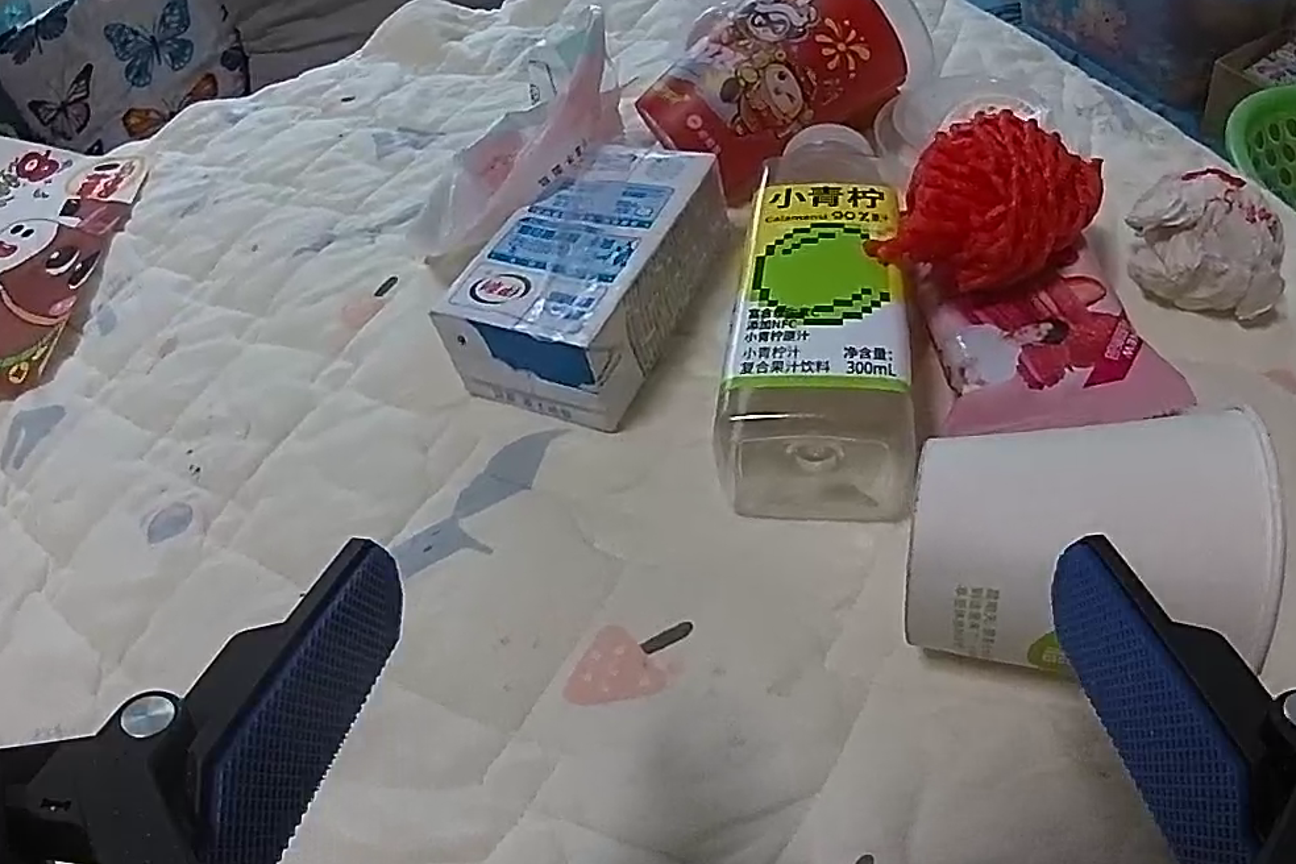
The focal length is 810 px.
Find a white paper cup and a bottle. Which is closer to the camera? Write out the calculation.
White paper cup: at (1179, 489), depth ~ 14.9 cm
Bottle: at (813, 418), depth ~ 21.3 cm
Comparison: 14.9 < 21.3
Closer to the camera: white paper cup
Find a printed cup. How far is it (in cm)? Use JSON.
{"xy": [827, 37], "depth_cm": 31.5}
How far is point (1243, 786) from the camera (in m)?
0.056
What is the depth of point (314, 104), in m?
0.515
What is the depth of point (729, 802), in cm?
17.1
